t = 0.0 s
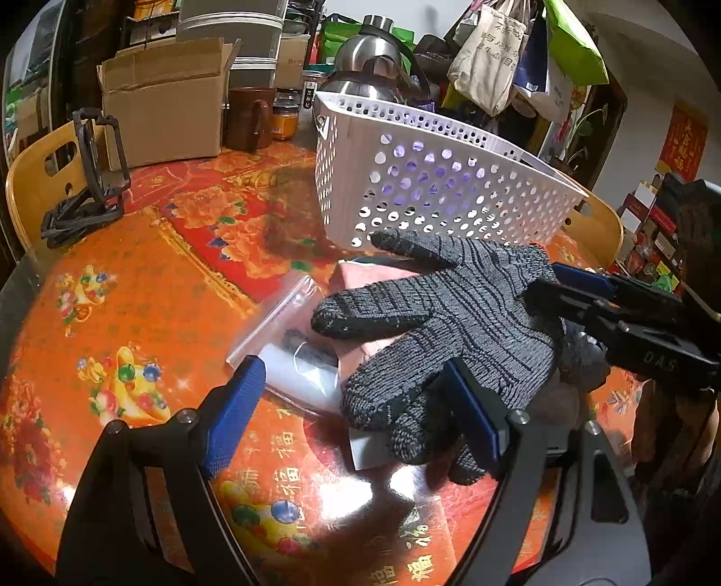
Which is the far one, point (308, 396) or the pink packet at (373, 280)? pink packet at (373, 280)
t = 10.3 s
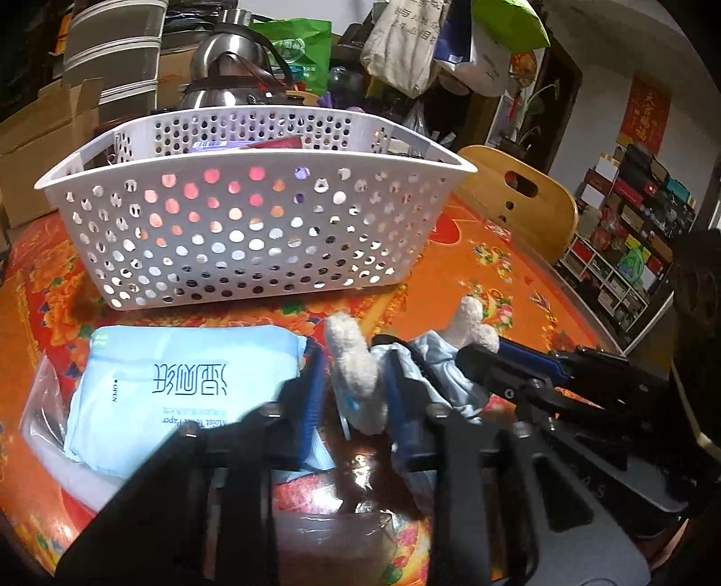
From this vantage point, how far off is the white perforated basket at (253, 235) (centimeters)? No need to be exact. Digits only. 15
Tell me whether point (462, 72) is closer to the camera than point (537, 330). No
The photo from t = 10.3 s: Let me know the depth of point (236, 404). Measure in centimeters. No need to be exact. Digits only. 12
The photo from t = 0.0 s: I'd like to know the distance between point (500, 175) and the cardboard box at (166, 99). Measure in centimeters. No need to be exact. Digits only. 44
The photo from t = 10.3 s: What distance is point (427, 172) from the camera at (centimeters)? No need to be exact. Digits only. 16
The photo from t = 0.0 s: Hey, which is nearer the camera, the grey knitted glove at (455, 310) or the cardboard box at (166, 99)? grey knitted glove
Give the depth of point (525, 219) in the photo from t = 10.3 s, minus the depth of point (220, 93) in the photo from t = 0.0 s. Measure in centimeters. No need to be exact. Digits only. 31
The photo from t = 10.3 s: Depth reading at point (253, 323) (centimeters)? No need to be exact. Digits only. 19
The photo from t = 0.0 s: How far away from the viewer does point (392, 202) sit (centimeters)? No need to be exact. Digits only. 20
